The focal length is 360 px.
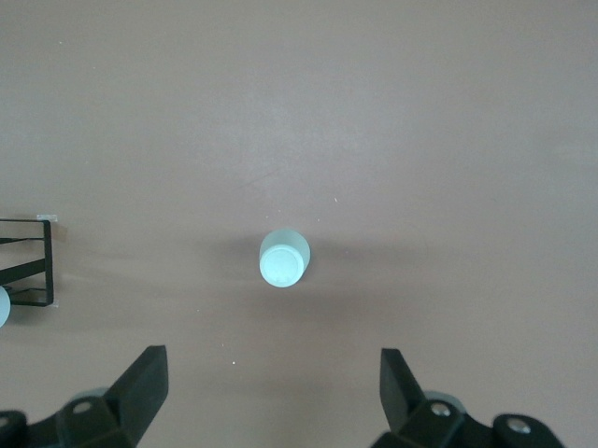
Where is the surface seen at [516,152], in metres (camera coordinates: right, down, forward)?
(0.315, -0.107, 0.526)

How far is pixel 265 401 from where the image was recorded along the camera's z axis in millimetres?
575

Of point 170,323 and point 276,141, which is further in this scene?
point 170,323

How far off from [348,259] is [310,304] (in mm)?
92

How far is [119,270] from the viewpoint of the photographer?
1.807ft

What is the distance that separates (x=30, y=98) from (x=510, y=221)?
0.73 metres

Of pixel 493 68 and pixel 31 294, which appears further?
pixel 31 294

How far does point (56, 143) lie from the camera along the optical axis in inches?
20.80

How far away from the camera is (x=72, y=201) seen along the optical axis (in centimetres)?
53.9

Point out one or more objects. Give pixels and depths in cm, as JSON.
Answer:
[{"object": "cup", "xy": [283, 259], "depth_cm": 45.8}]

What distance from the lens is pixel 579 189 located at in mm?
532

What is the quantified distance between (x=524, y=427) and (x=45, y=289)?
2.114 feet

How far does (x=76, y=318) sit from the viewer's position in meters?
0.56

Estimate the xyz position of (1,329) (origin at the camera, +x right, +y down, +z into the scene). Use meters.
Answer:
(-0.472, 0.165, 0.564)

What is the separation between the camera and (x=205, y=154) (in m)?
0.53

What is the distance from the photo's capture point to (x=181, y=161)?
0.53 m

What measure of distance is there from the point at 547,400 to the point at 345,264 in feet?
1.30
